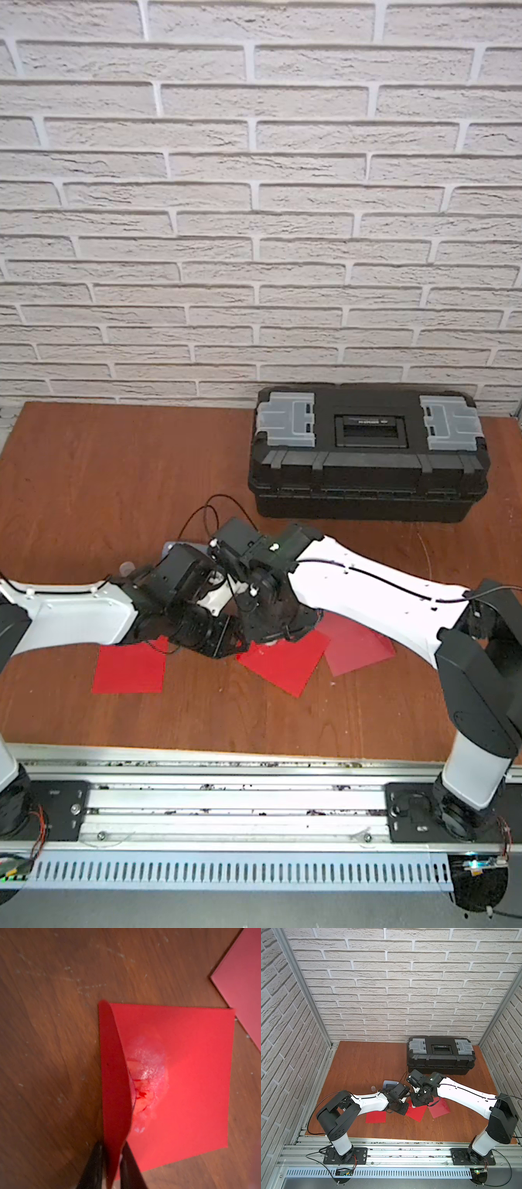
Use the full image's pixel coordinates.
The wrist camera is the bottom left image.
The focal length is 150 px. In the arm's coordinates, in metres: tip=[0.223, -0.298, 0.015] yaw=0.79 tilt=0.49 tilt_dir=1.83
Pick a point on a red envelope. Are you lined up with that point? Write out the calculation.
Red envelope: at (189, 1074)
Where the gripper would land: (112, 1145)
Offset right in the picture ≈ 0.062 m
Offset up in the picture ≈ 0.041 m
Picture right, in the arm's axes = (cos(yaw), sin(yaw)) = (cos(0.79), sin(0.79)) = (0.704, 0.710)
Picture up, in the arm's axes = (-sin(yaw), cos(yaw)) = (-0.710, 0.704)
Move = offset right × picture right + offset up × picture up = 0.062 × (0.704, 0.710) + 0.041 × (-0.710, 0.704) = (0.015, 0.073) m
Target = tip + move = (0.223, -0.298) + (0.015, 0.073) = (0.238, -0.225) m
Distance to move = √(0.015² + 0.073²) = 0.075 m
Lined up (within 0.02 m)? 0.075 ≥ 0.02, so no
